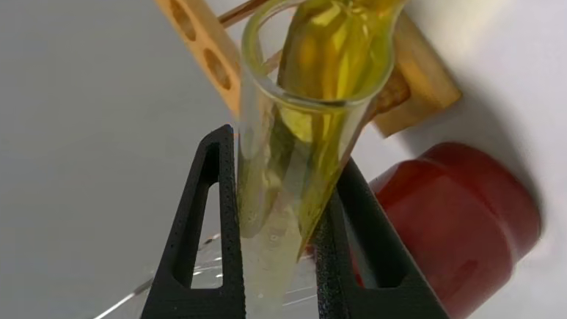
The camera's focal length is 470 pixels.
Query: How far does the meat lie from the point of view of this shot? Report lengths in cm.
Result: meat not found
